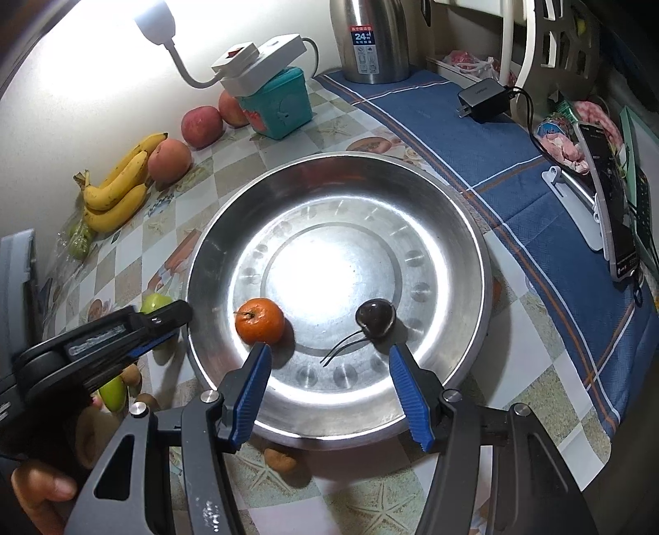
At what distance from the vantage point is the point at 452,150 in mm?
231

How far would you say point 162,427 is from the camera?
0.061 metres

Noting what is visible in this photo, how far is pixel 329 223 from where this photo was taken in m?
0.220

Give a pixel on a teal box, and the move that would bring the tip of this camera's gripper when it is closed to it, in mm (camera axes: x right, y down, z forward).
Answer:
(278, 105), offset (-62, -255, 121)

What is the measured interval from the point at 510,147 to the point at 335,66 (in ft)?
1.255

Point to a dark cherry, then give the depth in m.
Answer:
(376, 318), 0.159 m

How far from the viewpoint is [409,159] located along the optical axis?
233 millimetres

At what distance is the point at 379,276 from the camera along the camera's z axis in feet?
0.627

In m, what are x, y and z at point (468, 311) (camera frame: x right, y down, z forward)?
(0.092, 0.018, 0.146)

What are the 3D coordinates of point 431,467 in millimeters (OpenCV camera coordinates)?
(70, 125, 126)

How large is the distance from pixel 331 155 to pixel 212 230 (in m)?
0.128

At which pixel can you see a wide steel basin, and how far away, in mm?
[466,231], 158 mm

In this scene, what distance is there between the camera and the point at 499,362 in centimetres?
14.5

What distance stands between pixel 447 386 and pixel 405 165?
17.0 centimetres

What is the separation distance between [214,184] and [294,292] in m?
0.195

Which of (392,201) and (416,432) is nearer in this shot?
(416,432)

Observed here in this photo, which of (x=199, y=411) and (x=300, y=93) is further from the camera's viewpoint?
(x=300, y=93)

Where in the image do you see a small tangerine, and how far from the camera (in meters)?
(260, 321), 0.165 meters

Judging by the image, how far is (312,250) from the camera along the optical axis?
0.213 m

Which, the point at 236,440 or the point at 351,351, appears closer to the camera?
the point at 236,440

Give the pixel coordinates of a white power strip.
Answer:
(260, 60)

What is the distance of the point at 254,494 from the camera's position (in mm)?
138
